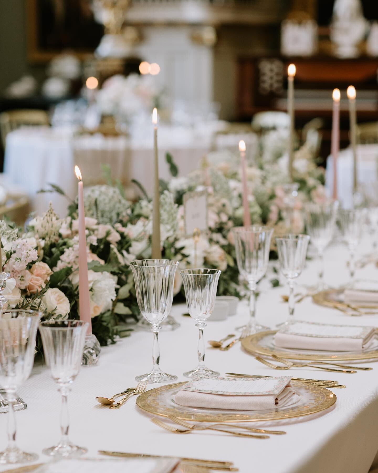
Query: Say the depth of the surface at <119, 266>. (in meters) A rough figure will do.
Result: Roughly 2.20 meters.
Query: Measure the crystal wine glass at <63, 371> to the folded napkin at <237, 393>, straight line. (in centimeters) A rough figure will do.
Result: Roughly 29 centimeters.
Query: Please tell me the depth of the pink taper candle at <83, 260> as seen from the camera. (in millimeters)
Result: Roughly 1851 millimeters.
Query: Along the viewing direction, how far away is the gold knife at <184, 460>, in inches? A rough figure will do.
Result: Roughly 58 inches.
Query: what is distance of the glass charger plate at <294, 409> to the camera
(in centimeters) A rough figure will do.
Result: Roughly 163 centimeters.
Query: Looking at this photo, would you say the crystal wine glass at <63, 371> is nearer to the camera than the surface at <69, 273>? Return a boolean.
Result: True
